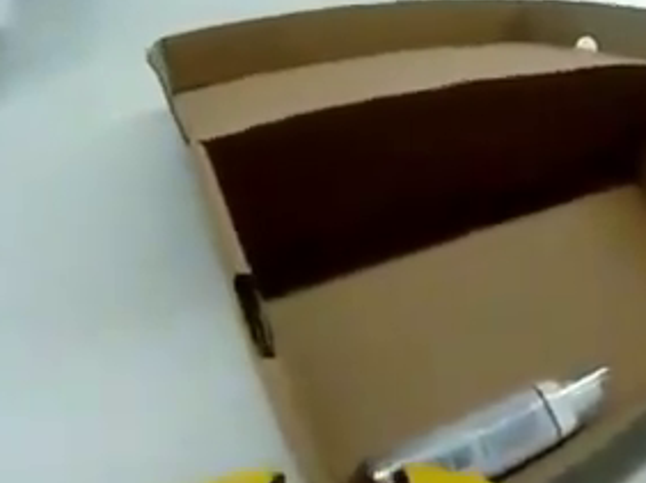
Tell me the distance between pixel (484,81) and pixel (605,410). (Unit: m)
The distance is about 0.172 m.
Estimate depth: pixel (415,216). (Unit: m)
Estimated at 0.256 m.
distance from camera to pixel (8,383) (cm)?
The depth is 20.3 cm.
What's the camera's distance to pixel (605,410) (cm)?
I'd estimate 20.0 cm.
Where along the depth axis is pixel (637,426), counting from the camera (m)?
0.197 m, roughly.
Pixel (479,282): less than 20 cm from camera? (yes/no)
no
